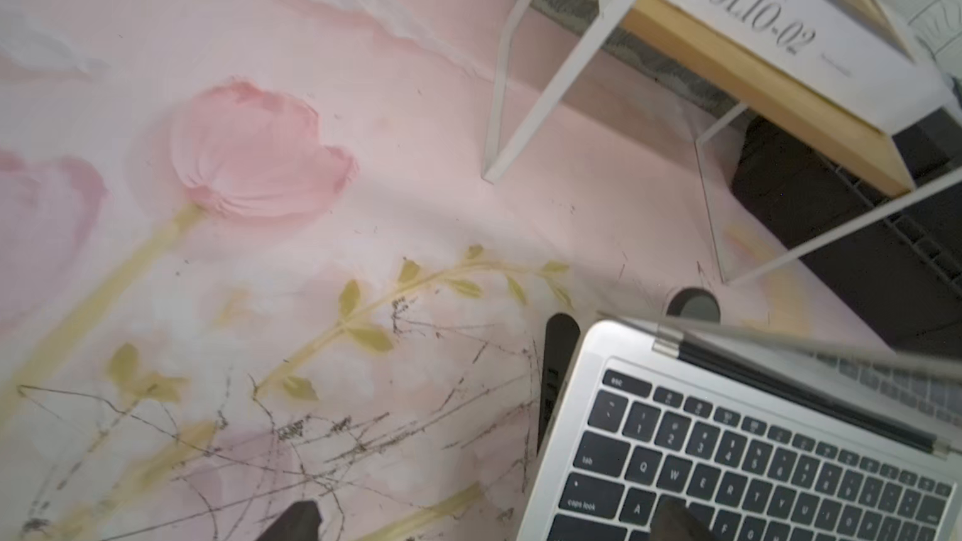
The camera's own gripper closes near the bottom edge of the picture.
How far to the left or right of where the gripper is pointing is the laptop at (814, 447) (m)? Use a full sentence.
With respect to the gripper tips, the lateral displacement of the laptop at (814, 447) is 0.176 m right.
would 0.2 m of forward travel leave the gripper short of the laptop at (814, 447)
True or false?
False
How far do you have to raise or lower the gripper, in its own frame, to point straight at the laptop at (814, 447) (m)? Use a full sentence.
The up/down offset of the laptop at (814, 447) from the tool axis, in the gripper's own frame, is 0.087 m down.
